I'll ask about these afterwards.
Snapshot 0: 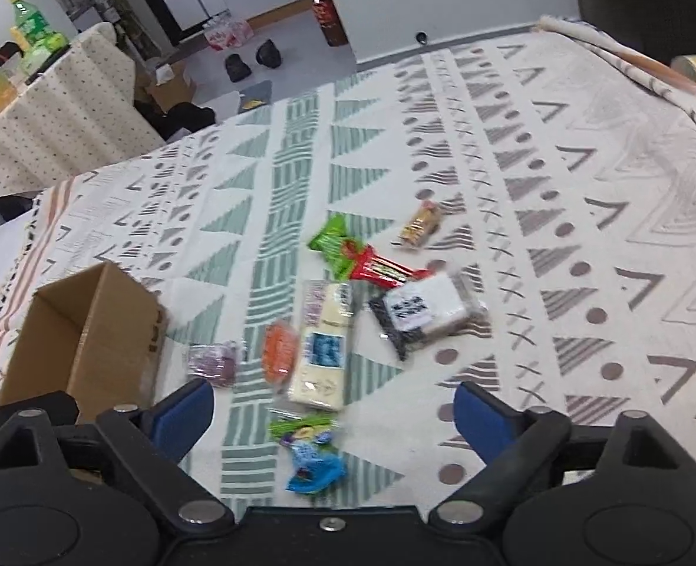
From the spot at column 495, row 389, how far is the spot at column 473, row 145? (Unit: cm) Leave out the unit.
28.3
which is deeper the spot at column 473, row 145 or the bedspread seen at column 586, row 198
spot at column 473, row 145
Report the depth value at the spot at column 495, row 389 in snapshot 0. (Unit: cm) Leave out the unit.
29.5
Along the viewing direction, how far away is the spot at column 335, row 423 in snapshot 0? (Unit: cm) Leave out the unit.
31.2
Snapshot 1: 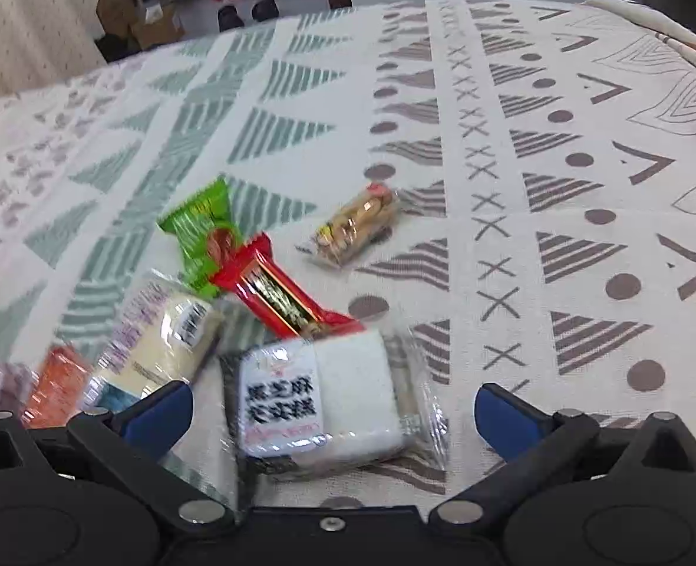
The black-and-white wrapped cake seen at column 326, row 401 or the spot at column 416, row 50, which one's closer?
black-and-white wrapped cake seen at column 326, row 401
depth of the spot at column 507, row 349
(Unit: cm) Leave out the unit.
17.3
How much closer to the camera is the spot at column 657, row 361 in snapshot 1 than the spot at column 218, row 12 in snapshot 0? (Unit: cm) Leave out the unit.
261.2
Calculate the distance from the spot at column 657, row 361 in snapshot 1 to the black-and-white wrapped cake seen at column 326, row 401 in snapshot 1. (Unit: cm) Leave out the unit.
13.8
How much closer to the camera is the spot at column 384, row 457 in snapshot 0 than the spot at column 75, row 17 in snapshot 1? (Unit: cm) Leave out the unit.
40.4
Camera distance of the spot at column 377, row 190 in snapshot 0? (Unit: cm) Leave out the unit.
47.0
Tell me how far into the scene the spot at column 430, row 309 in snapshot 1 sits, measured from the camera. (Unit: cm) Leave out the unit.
19.3
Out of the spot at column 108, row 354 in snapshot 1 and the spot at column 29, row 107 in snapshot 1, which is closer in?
spot at column 108, row 354 in snapshot 1
